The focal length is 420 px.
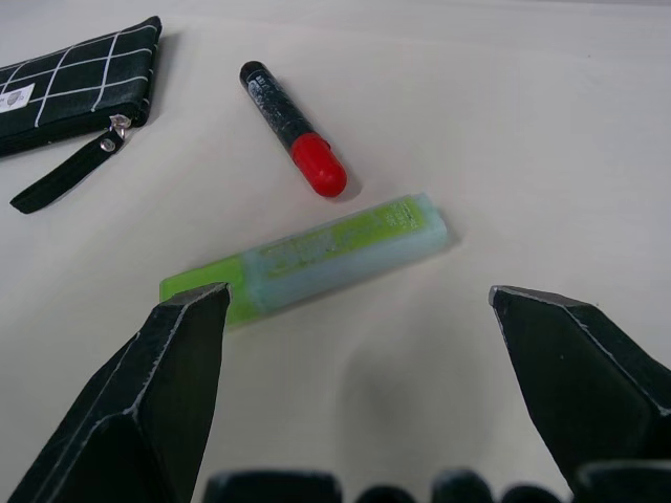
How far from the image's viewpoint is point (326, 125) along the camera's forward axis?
0.718 ft

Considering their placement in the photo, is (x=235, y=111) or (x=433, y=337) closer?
(x=433, y=337)

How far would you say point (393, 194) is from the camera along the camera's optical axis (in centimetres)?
18.4

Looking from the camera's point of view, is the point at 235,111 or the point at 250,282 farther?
the point at 235,111

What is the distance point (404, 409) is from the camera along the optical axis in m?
0.13

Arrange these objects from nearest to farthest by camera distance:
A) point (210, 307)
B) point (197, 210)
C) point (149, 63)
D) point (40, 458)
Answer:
point (40, 458) → point (210, 307) → point (197, 210) → point (149, 63)

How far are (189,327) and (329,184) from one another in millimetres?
120

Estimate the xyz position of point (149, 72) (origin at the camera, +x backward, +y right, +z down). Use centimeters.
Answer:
(-27.0, -11.9, -11.8)

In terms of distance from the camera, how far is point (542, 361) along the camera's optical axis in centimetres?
8.0

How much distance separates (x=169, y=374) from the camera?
0.208 feet

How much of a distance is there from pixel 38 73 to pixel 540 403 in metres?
0.35

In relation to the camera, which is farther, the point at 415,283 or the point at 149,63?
the point at 149,63

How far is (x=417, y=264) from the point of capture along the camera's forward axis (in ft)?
0.53

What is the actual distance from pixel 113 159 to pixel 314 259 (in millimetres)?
157

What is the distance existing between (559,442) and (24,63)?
0.40 meters

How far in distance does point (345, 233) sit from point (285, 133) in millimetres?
72

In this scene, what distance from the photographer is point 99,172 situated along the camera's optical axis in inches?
9.31

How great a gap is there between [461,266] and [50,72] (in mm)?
297

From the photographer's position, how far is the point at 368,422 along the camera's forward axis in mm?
128

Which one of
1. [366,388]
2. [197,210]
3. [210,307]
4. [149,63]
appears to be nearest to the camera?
[210,307]

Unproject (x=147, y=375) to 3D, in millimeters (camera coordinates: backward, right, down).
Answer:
(-60, -27, 18)

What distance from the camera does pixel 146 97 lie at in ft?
0.85

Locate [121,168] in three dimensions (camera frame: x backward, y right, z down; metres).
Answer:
(-0.235, -0.119, -0.048)
